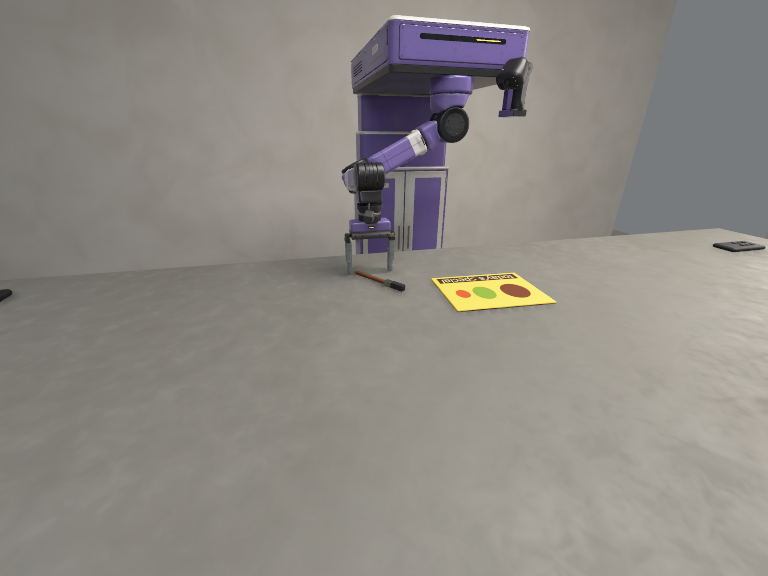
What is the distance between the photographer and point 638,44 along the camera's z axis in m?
3.163

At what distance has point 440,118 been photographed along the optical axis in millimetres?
1213

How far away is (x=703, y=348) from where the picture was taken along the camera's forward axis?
681 millimetres

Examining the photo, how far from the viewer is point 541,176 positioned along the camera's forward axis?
136.04 inches

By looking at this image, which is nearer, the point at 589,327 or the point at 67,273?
the point at 589,327

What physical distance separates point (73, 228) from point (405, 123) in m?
2.679

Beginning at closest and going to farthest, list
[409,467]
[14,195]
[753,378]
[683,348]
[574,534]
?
[574,534], [409,467], [753,378], [683,348], [14,195]

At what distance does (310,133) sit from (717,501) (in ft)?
9.805

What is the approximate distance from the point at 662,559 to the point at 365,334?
519 mm

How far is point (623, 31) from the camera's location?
3.083 m

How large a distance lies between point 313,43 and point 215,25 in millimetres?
663

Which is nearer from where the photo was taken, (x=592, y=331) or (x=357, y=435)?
(x=357, y=435)

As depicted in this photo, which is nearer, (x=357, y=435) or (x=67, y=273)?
(x=357, y=435)

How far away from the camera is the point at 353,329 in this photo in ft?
2.416

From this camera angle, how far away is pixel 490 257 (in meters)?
1.171

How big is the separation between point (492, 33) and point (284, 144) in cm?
204.3

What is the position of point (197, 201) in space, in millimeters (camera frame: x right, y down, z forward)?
(-1503, -697, 2792)

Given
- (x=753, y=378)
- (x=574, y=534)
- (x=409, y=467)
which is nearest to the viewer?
(x=574, y=534)

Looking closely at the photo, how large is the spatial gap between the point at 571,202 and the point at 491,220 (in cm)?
93.0

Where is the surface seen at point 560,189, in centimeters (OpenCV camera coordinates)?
(181.8, -101.5, 356.8)

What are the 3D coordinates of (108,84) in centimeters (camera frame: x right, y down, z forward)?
(-188.7, -139.4, 237.2)

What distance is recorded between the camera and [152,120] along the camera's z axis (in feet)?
8.236

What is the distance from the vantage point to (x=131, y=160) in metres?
2.575
